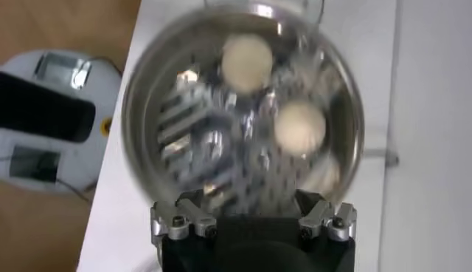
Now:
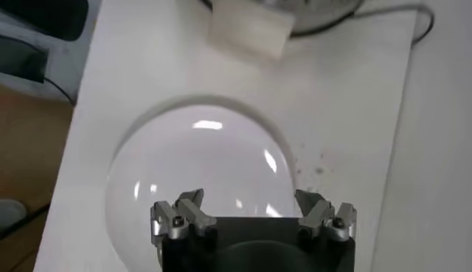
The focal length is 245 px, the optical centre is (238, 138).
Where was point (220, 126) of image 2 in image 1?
out of view
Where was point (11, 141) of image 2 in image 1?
[25, 230]
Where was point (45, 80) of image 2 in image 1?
[57, 180]
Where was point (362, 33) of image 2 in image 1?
hidden
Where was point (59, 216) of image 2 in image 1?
out of view
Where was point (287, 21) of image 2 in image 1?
hidden
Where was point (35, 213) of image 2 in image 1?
out of view
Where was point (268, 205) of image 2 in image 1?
out of view
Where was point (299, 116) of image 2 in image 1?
hidden
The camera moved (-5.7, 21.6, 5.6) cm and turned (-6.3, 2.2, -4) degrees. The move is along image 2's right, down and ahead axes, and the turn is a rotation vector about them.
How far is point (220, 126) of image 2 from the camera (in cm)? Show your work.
In image 1: out of view, so can't triangulate
Depth ≈ 41.8 cm
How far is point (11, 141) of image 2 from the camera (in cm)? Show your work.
In image 1: (25, 230)
Lens distortion: small
Without the rotation = (25, 230) rotated by (6.3, -2.2, 4) degrees = (10, 188)
Parallax in y = 188 − 141 = 47 px
Pixels from centre = 188 − 138 = 50 px
Depth = (focal length × move down − pixels from centre × move ahead) / parallax = (245 × 21.6 − 50 × 5.6) / 47 = (5292 − 280) / 47 = 5012 / 47 = 106.6 cm
